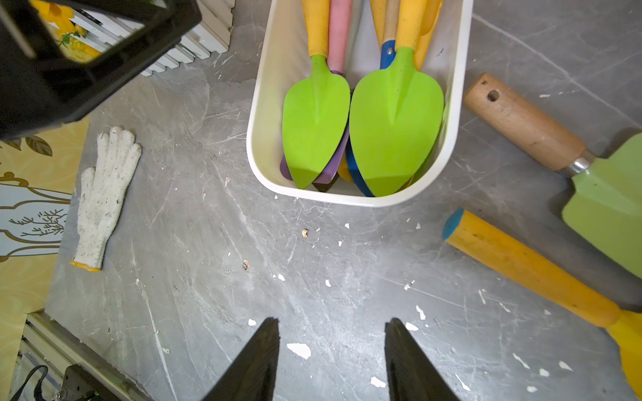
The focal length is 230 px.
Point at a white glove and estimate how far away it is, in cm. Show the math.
Location: (104, 194)
Edge pixels: (74, 265), (123, 128)
Size in the image = sqrt((123 - 74)**2 + (265 - 128)**2) = 145 px
Actual size ~ 23.7 cm
Distance = focal length * actual size / size in the image = 230 * 23.7 / 145 = 37.6 cm
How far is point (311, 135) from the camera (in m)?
0.21
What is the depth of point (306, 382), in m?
0.22
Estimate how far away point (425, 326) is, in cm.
18.5
